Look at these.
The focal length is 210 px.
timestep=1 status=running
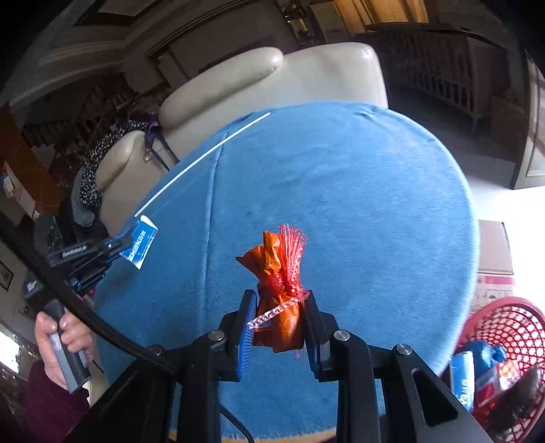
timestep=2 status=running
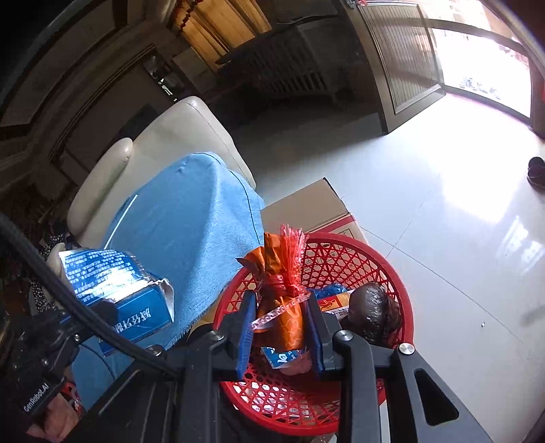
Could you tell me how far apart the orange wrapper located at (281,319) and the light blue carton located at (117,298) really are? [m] 0.111 m.
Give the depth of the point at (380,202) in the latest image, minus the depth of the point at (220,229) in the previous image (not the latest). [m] 0.561 m.
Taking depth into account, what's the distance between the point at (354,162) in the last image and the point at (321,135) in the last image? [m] 0.473 m.
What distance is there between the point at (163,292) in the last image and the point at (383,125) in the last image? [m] 1.436 m.
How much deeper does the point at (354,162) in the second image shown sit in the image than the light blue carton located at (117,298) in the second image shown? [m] 0.987 m.
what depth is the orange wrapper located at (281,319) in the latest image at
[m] 0.099 m.
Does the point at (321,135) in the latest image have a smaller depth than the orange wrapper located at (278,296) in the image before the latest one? No.
